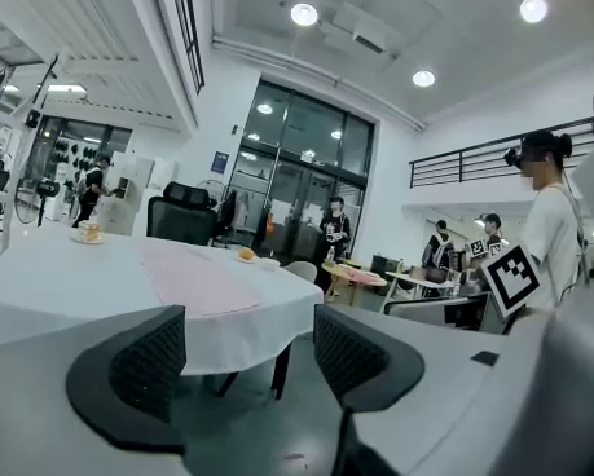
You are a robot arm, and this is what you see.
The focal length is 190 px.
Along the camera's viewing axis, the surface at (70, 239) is 41 cm out.
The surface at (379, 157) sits 511 cm from the camera.
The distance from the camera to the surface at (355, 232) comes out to 541 cm.
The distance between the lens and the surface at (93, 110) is 233 cm.
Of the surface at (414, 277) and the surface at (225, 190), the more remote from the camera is the surface at (225, 190).
